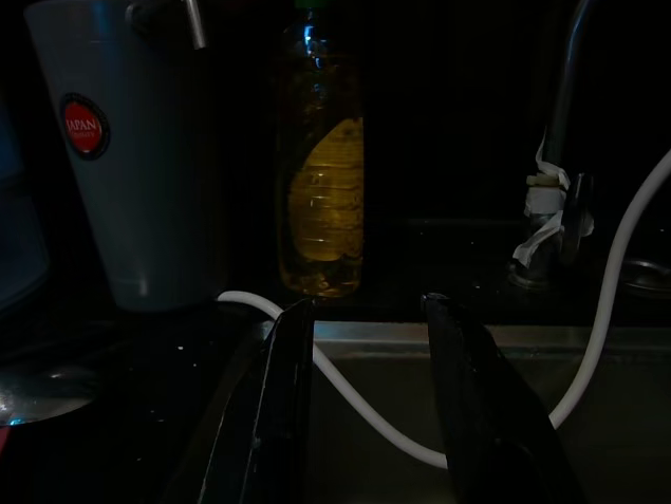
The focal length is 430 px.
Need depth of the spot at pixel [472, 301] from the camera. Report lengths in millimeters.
Roughly 391 mm from the viewpoint.

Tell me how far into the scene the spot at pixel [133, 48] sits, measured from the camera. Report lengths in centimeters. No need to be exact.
Roughly 29 cm from the viewpoint.

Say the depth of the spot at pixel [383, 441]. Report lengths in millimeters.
Close to 372 mm.

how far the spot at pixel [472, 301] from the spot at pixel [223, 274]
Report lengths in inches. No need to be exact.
Around 9 in.

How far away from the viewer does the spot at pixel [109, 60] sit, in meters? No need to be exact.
About 0.29 m.

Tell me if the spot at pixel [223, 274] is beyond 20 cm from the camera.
yes

